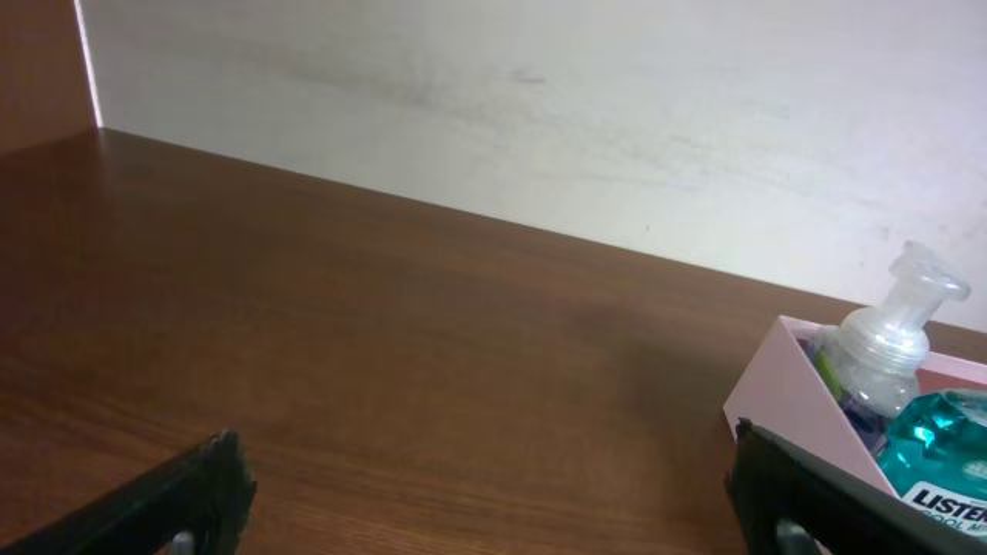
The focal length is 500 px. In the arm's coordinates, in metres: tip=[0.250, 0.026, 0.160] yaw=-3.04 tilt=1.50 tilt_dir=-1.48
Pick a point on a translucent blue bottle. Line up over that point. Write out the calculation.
Translucent blue bottle: at (933, 452)
Spot straight below the gripper: below the picture
Error right in the picture: about 0.217 m
Error up in the picture: about 0.091 m
Picture right, in the arm's axes = (cos(yaw), sin(yaw)) = (cos(-3.04), sin(-3.04)) = (-0.995, -0.101)
Picture up, in the arm's axes = (-sin(yaw), cos(yaw)) = (0.101, -0.995)
Move = error right * picture right + error up * picture up = 0.217 * (-0.995, -0.101) + 0.091 * (0.101, -0.995) = (-0.207, -0.112) m
New position = tip + move = (0.250, 0.026) + (-0.207, -0.112) = (0.043, -0.086) m
Length of the move = sqrt((-0.207)^2 + (-0.112)^2) = 0.235 m
Lined up before moving (within 0.02 m)? 0.235 >= 0.02, so no
